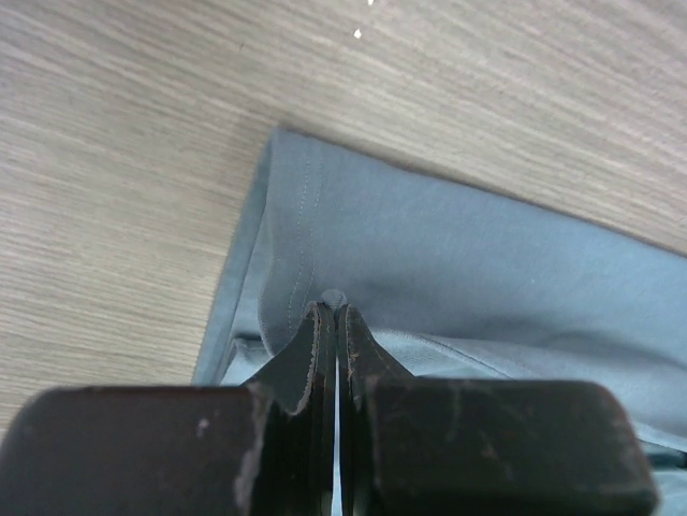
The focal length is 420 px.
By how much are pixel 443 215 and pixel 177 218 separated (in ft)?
0.419

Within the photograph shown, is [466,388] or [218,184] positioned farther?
[218,184]

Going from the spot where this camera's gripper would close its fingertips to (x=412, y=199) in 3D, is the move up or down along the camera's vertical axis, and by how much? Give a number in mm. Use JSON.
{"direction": "up", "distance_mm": 48}

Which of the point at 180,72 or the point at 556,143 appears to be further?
the point at 556,143

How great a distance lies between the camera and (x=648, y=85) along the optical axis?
0.702ft

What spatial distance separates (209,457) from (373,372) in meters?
0.057

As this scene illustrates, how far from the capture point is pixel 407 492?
2.9cm

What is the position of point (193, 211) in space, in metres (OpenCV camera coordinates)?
(-0.069, -0.023, 0.194)

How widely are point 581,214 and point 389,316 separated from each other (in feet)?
0.401

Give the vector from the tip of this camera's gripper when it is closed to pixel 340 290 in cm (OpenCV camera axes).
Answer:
(0.2, -0.3, 5.9)

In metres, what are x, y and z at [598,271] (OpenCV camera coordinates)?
(0.149, 0.006, 0.245)

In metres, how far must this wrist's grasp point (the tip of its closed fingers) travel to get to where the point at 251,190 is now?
0.078

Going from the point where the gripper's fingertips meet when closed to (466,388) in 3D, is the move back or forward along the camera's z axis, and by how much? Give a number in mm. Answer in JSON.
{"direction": "back", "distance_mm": 115}

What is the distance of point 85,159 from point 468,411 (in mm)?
195

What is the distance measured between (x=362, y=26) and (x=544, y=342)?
0.203m

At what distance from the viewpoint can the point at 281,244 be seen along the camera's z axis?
19.2 centimetres

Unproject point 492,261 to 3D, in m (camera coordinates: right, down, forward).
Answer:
(0.079, 0.001, 0.226)

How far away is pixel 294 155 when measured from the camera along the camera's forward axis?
7.33 inches

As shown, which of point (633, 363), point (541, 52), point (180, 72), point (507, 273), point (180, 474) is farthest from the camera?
point (633, 363)

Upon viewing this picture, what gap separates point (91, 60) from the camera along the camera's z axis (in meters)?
0.165

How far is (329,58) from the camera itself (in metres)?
0.182

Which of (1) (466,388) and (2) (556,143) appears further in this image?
(2) (556,143)

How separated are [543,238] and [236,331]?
0.171 metres

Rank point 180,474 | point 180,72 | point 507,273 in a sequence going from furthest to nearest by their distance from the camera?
point 507,273
point 180,72
point 180,474

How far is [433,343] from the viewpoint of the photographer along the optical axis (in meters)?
0.232

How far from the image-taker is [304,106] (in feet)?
0.612

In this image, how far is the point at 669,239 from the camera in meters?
0.252
